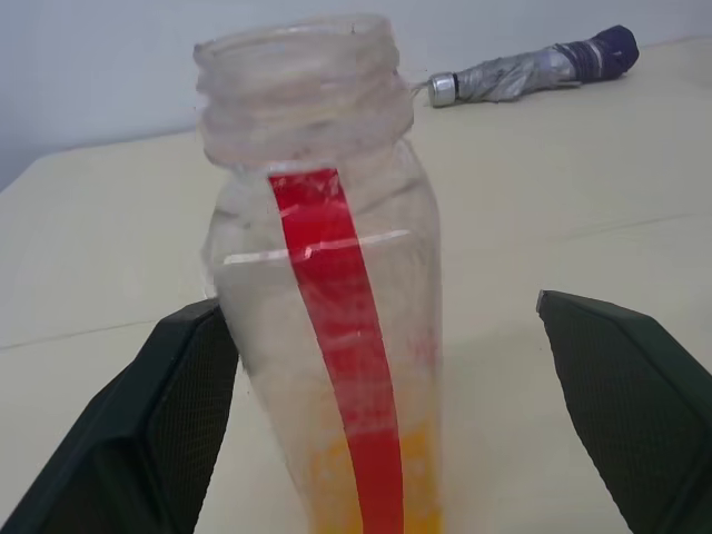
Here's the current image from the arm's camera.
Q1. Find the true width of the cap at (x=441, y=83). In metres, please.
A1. 0.029 m

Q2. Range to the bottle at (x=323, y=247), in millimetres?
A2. 76 mm

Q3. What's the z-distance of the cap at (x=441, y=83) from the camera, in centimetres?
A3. 48.4 cm

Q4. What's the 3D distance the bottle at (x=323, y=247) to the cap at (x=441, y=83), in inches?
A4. 18.3 in

